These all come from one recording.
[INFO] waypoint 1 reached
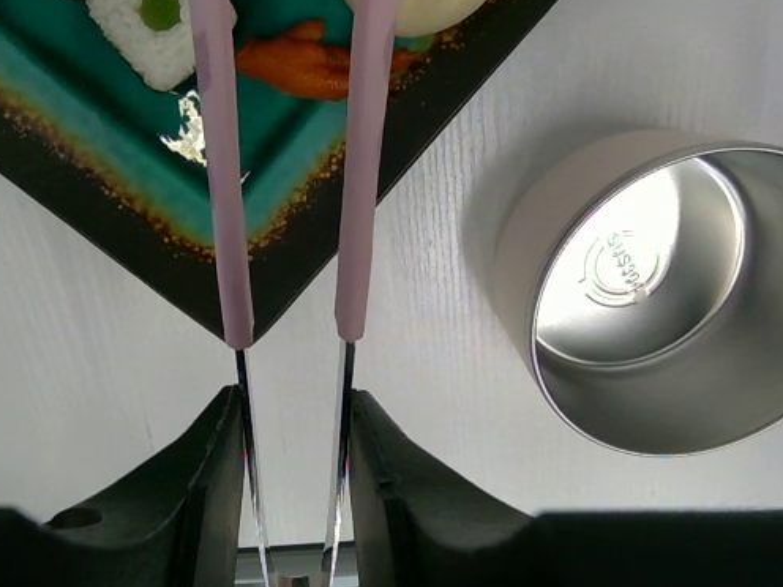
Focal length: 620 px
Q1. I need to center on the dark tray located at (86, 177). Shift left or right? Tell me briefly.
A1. From what I can see, left.

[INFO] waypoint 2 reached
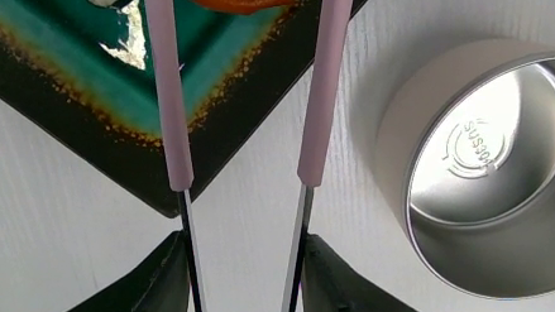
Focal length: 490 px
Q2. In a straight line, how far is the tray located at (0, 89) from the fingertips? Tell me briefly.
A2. Roughly 15.2 cm.

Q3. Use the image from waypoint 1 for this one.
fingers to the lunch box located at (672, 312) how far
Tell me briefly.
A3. It's 20.5 cm.

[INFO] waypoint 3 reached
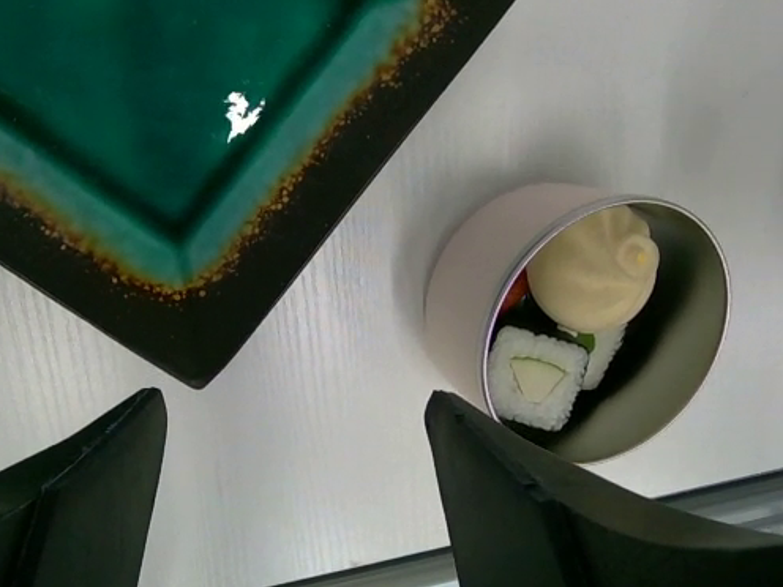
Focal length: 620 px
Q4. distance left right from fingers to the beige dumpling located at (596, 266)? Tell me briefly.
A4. 11.5 cm to the right.

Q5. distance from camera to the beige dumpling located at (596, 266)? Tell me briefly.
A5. Roughly 24.3 cm from the viewpoint.

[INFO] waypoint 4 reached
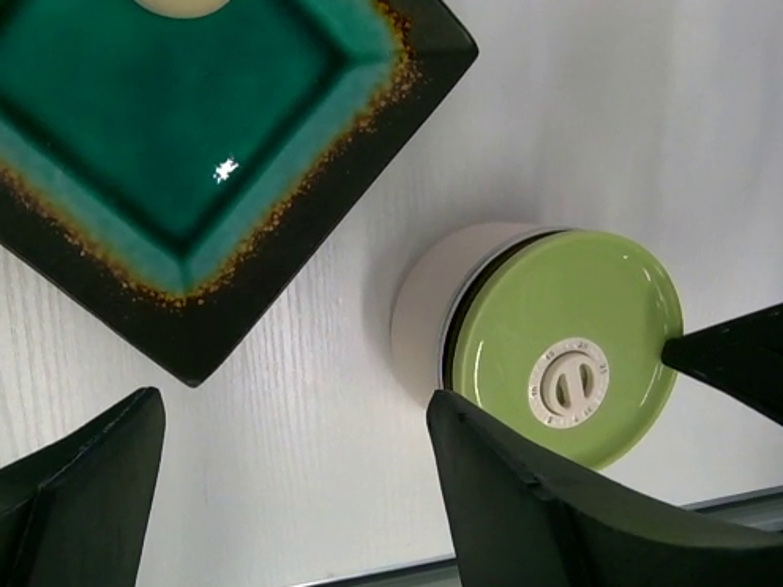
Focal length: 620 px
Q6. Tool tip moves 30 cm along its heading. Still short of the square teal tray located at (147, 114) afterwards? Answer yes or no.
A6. No

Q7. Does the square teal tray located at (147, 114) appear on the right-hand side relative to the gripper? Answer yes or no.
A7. No

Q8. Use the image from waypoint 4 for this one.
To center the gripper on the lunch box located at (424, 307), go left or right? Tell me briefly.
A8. Should be right.

